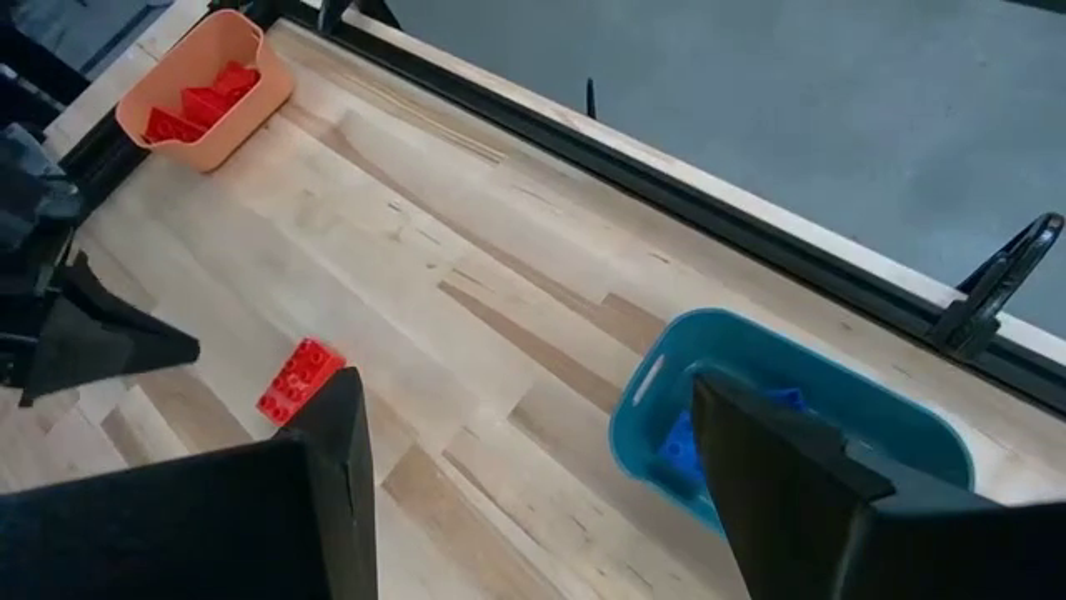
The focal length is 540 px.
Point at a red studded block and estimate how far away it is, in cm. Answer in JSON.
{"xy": [317, 360], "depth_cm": 40.4}
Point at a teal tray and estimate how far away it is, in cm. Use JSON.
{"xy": [712, 340], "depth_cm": 32.3}
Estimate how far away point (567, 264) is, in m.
0.40
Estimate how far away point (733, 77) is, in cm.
143.7
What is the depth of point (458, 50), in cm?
173.1
